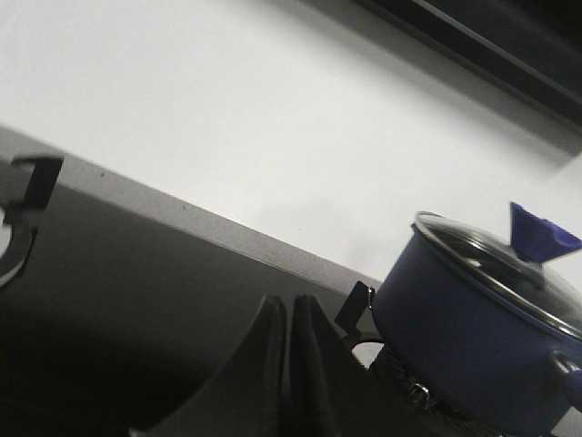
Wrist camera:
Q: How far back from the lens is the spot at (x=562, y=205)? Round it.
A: Approx. 65 cm.
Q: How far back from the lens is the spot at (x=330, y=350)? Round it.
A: Approx. 8 cm.
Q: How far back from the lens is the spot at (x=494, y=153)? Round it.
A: Approx. 61 cm.
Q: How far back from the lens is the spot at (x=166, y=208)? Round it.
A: Approx. 53 cm.
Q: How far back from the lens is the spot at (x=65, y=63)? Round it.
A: Approx. 51 cm.
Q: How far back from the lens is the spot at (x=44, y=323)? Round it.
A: Approx. 29 cm.
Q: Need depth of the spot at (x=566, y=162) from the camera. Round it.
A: Approx. 62 cm.
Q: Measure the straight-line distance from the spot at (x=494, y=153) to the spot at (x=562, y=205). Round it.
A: Approx. 14 cm.
